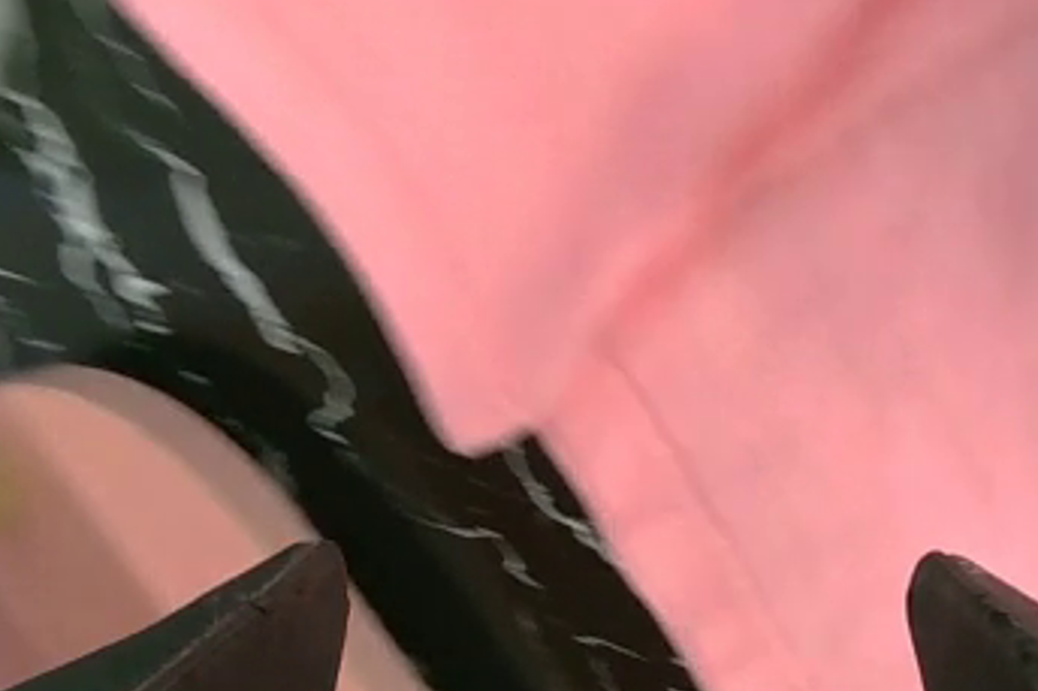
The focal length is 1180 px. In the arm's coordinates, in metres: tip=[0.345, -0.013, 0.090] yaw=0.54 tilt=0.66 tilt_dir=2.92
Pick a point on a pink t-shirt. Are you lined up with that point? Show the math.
Pink t-shirt: at (1015, 131)
Spot straight below the gripper: (853, 374)
Offset right in the image ~ 0.023 m
Offset up in the image ~ 0.046 m
Image right, in the arm's axes = (cos(yaw), sin(yaw)) = (cos(0.54), sin(0.54)) = (0.858, 0.514)
Image up, in the arm's axes = (-sin(yaw), cos(yaw)) = (-0.514, 0.858)
Move = offset right * image right + offset up * image up = 0.023 * (0.858, 0.514) + 0.046 * (-0.514, 0.858) = (-0.004, 0.051) m
Target = tip + move = (0.345, -0.013) + (-0.004, 0.051) = (0.341, 0.038) m
Distance to move = sqrt((-0.004)**2 + 0.051**2) = 0.051 m
Lined up (within 0.02 m)? 0.051 >= 0.02, so no
